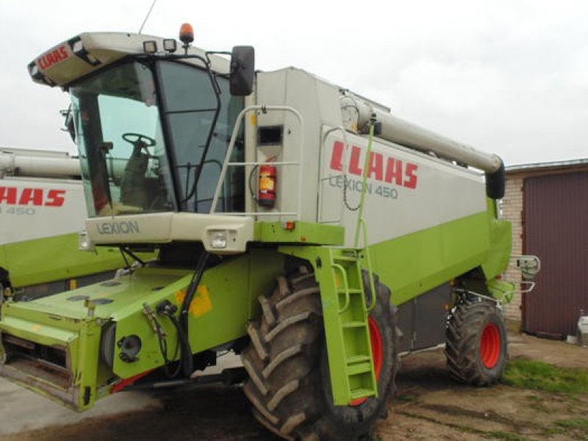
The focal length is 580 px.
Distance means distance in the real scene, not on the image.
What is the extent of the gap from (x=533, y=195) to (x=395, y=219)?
7.30m

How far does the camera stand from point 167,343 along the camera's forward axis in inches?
156

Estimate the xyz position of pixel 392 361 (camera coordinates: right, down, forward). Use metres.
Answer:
(0.78, 1.12, 4.61)

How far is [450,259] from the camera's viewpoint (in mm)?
6574

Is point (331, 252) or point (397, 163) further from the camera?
point (397, 163)

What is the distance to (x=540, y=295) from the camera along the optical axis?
1156 centimetres

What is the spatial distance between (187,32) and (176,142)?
777 mm

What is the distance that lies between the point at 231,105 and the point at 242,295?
4.79ft

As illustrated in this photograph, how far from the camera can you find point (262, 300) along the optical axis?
4.25 metres

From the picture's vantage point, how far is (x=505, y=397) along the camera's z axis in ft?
20.2

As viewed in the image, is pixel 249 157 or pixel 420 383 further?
pixel 420 383

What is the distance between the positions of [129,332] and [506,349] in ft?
16.6

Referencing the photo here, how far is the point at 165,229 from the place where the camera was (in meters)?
4.10

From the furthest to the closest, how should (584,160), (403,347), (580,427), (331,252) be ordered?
(584,160) > (403,347) > (580,427) > (331,252)

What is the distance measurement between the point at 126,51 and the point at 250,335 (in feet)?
7.25

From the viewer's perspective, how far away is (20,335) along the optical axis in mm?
4215

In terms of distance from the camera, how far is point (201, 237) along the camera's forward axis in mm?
4000

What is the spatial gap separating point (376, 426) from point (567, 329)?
25.7 ft

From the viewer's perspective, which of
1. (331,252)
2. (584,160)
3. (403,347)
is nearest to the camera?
(331,252)

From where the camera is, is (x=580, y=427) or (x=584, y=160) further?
(x=584, y=160)

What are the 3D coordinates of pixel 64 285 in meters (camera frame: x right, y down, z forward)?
(-3.63, 1.03, 9.20)

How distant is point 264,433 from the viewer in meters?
4.57

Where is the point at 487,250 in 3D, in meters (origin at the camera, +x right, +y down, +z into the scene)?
(2.46, 0.38, 7.38)
